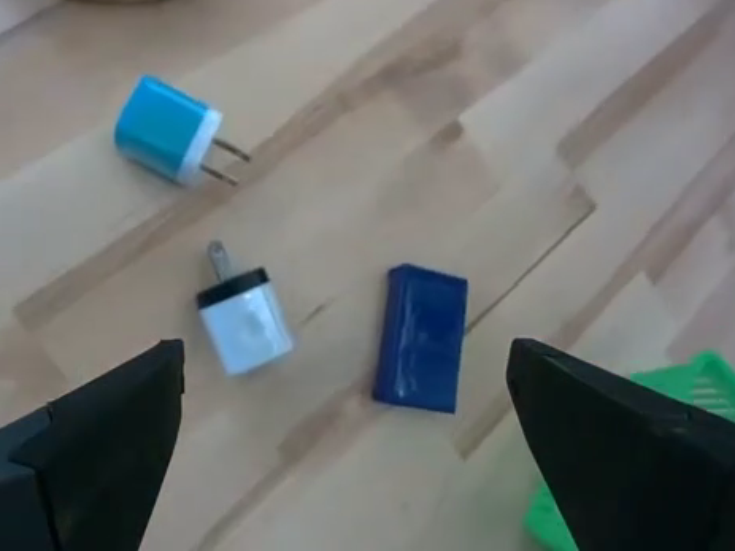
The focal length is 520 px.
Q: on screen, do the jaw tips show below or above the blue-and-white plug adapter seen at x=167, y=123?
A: below
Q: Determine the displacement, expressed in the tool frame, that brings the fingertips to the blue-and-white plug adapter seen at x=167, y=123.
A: 6.2cm left / 4.1cm up / 10.5cm forward
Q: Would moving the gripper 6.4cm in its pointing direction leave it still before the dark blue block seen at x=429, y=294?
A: yes
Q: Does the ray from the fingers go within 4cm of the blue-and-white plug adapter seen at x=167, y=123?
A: no
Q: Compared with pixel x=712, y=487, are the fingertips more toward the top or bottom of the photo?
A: top
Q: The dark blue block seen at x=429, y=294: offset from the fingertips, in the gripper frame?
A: 4.5cm right / 3.3cm down / 11.6cm forward
